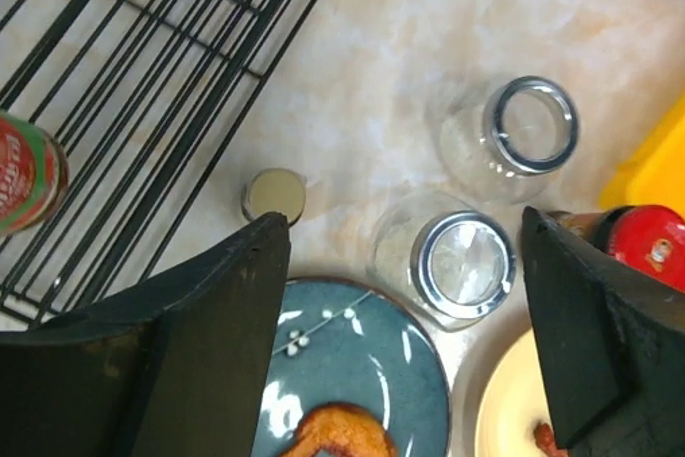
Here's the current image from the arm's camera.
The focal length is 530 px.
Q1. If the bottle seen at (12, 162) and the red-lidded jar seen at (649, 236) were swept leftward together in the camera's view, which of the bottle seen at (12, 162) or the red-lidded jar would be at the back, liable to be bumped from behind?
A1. the red-lidded jar

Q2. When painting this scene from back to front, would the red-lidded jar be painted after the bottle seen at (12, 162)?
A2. no

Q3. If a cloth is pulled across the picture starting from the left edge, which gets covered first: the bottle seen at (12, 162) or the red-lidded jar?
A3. the bottle

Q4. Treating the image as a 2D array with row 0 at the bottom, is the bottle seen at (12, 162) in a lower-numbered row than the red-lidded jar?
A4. no

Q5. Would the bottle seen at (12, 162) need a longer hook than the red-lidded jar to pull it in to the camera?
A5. no

